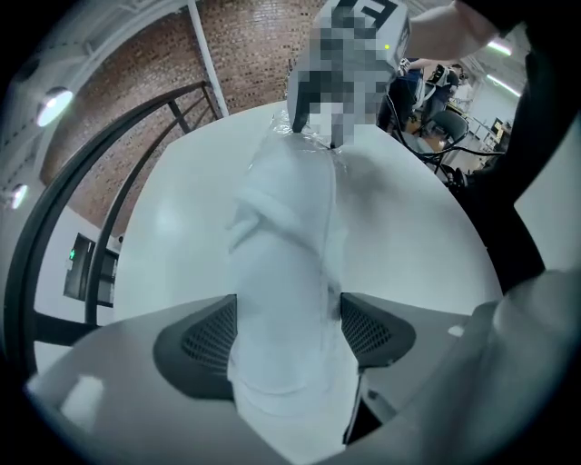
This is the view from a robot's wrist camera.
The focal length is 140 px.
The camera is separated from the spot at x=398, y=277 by 0.110 m.
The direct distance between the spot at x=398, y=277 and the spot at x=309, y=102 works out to 0.242 m.
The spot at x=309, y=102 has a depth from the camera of 0.150 m.
